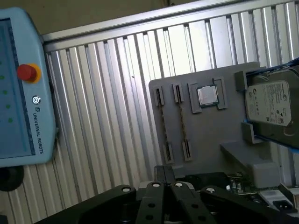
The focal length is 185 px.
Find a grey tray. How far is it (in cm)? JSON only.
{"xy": [205, 135], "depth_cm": 35.2}
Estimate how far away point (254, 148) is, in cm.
35.0
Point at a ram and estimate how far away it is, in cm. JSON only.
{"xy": [163, 123], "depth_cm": 35.8}
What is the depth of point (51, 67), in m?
0.373
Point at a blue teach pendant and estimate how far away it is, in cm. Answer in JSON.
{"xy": [18, 88], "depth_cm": 34.6}
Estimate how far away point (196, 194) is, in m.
0.102
